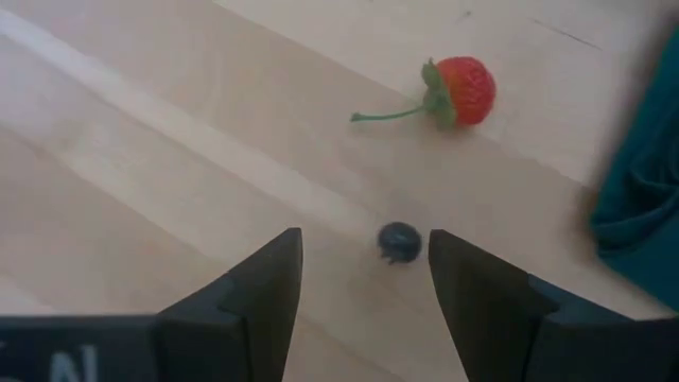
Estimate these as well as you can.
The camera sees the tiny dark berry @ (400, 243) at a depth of 122 millimetres.
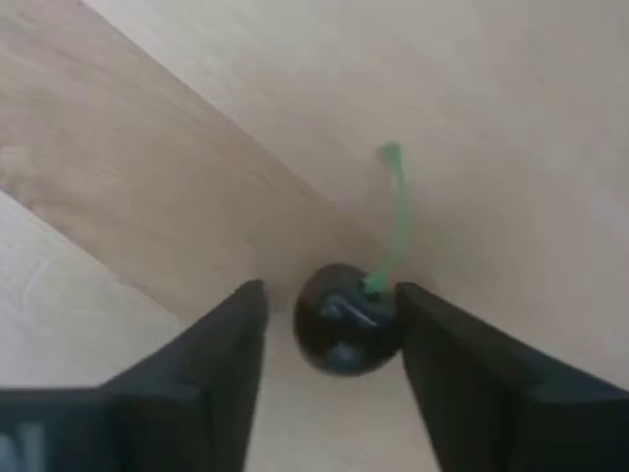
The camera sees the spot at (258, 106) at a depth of 96 millimetres.
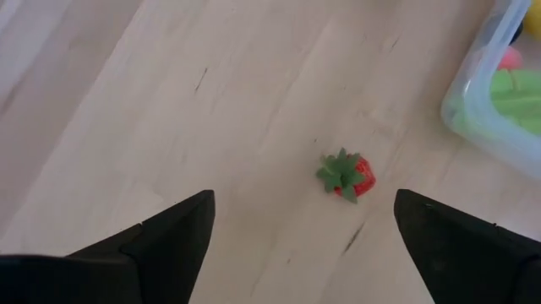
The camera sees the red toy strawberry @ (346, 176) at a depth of 202 millimetres.
